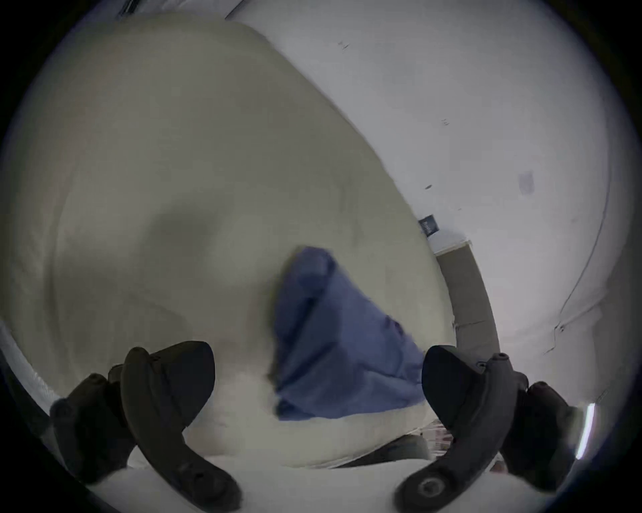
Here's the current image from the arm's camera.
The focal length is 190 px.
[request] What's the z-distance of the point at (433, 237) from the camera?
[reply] 1.317 m
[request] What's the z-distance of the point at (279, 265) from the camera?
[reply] 0.156 m
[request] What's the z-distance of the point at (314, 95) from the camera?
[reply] 0.488 m
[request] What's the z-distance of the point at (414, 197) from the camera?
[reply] 1.111 m
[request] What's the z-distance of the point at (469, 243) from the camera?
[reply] 1.202 m
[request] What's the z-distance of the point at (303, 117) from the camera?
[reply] 0.319 m
